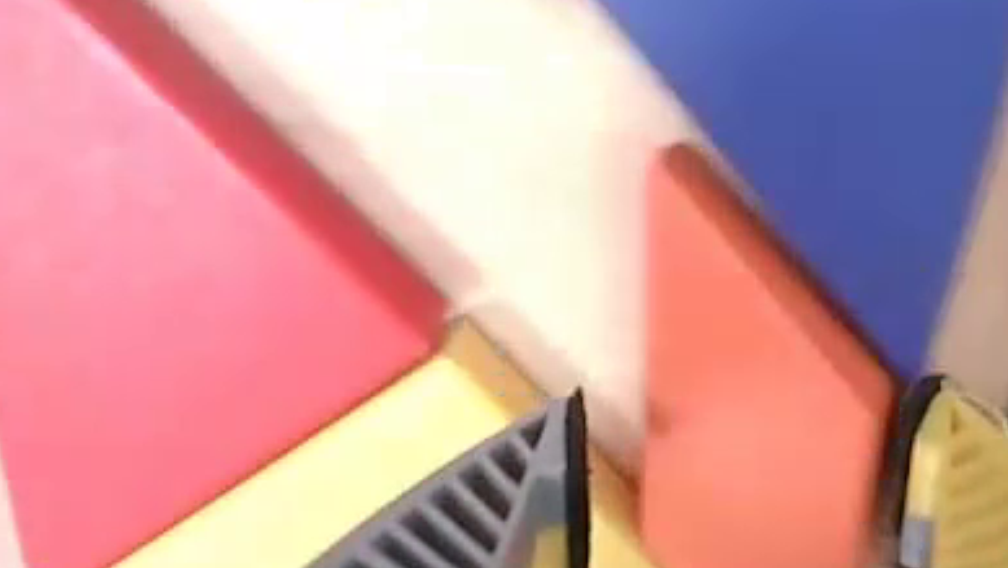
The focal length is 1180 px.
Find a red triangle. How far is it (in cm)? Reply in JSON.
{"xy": [102, 247], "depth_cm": 11.6}
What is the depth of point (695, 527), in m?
0.131
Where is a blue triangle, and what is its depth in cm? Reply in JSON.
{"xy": [838, 37], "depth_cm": 10.5}
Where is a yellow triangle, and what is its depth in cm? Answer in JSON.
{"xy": [304, 501], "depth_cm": 13.4}
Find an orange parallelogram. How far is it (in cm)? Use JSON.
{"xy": [747, 429], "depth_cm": 12.2}
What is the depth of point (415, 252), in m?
0.122
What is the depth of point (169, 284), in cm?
11.8
